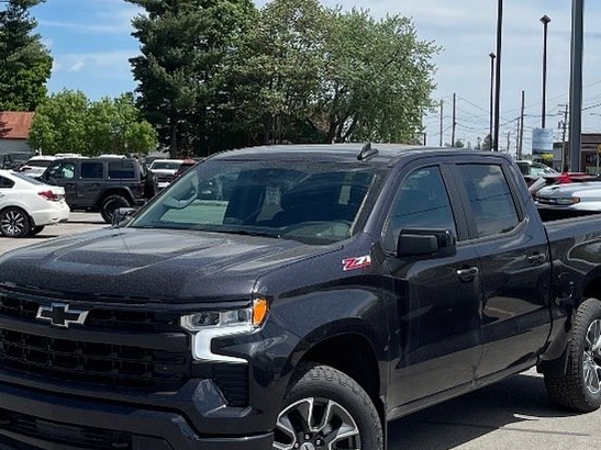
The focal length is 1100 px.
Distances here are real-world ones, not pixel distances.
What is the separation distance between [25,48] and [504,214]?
6468cm

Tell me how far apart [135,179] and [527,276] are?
2397 centimetres

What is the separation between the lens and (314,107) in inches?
2628

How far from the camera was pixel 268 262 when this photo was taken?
521 cm

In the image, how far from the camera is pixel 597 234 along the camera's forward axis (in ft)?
26.2

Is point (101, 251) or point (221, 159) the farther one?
point (221, 159)

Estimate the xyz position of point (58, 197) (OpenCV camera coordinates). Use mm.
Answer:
(-5363, -616, 24117)

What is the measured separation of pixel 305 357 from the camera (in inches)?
211

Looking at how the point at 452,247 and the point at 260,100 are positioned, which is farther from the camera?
the point at 260,100

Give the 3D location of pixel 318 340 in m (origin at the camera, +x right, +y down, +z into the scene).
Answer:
(0.08, 0.54, 5.18)

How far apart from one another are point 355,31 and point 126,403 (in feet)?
206

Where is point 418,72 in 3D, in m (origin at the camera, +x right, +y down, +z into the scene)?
(7.12, -9.23, 66.53)

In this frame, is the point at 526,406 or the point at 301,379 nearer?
the point at 301,379

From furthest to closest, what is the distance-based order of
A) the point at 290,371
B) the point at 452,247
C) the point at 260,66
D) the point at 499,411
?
the point at 260,66 > the point at 499,411 > the point at 452,247 > the point at 290,371

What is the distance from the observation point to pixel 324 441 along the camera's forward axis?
5.30 metres

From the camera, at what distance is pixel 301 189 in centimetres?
620

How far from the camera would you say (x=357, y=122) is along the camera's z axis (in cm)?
6664

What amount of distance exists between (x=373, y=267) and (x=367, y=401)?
0.69 meters

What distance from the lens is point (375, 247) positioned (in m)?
5.75

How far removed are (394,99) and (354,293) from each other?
199 ft

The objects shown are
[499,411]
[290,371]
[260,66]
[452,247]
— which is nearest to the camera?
[290,371]

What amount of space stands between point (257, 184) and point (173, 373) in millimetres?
1779

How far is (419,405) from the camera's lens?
609cm
